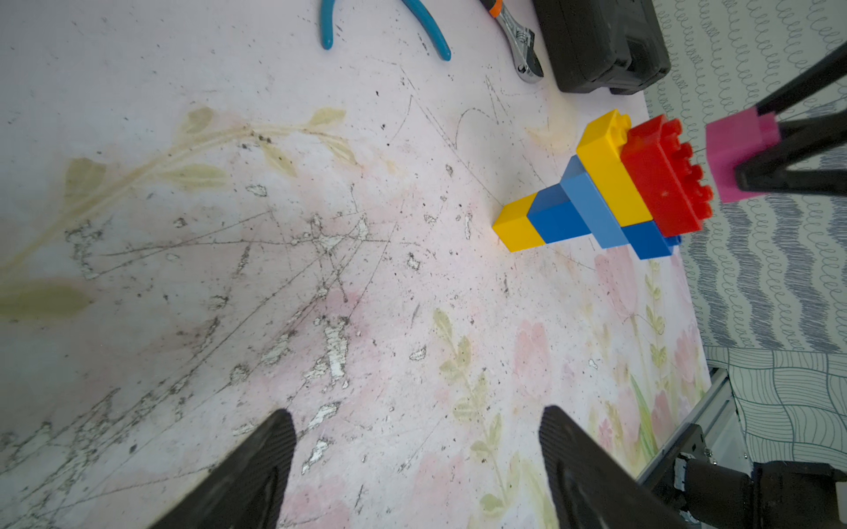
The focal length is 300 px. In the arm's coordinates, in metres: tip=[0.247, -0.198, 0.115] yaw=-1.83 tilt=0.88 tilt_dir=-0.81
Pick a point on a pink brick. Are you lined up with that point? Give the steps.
Pink brick: pixel (738, 155)
Spot straight below the gripper: (326, 384)
Gap right in the image: about 0.149 m
Gap up in the image: about 0.107 m
Image right, in the arm's axes = (cos(yaw), sin(yaw)) = (cos(-1.83), sin(-1.83)) = (-0.256, -0.967)
Image up, in the arm's axes = (-sin(yaw), cos(yaw)) = (0.967, -0.256)
Move = gap right * image right + gap up * image up = 0.149 * (-0.256, -0.967) + 0.107 * (0.967, -0.256) = (0.065, -0.171) m
Goal = tip + move = (0.247, -0.198) + (0.065, -0.171) = (0.312, -0.369) m
Distance to move = sqrt(0.065^2 + (-0.171)^2) = 0.183 m
Lined up (within 0.02 m)? 0.183 >= 0.02, so no
